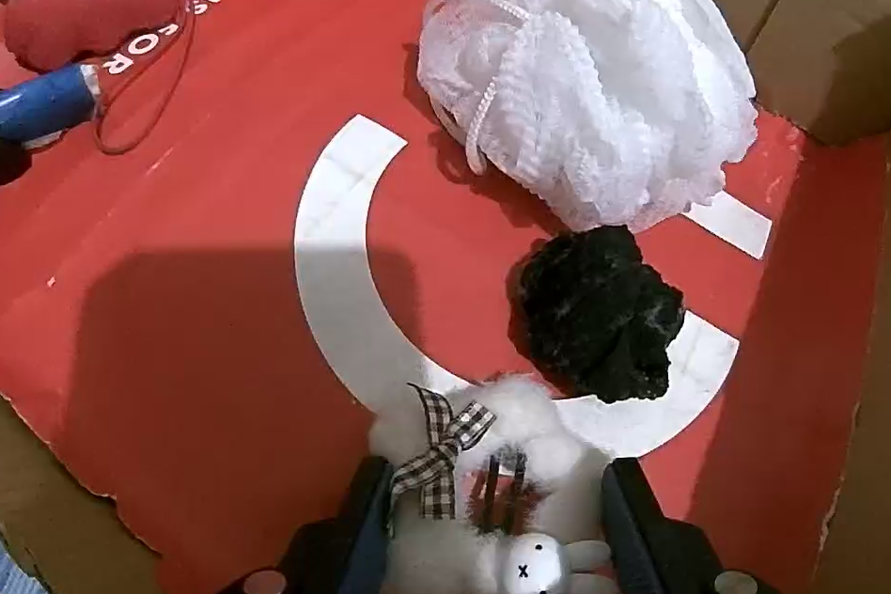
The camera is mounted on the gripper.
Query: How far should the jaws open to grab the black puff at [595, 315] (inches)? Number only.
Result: 1.8
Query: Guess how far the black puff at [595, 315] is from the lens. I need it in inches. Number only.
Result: 5.1
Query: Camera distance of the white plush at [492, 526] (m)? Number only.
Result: 0.111
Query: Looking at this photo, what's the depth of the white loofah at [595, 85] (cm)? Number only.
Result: 13.0
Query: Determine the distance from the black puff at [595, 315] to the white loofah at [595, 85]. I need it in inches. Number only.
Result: 2.2
